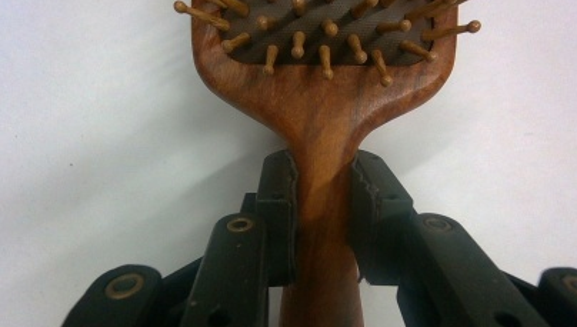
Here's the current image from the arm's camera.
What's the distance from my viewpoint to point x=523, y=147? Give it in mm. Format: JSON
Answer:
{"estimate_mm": 141}
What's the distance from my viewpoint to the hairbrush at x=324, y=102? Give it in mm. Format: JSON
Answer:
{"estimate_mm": 89}
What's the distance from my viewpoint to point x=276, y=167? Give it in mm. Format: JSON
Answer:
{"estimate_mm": 90}
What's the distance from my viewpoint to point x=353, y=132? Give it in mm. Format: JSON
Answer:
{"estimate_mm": 89}
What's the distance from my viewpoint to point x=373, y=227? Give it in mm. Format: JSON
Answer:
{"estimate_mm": 73}
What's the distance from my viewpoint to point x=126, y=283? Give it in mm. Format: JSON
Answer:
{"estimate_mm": 59}
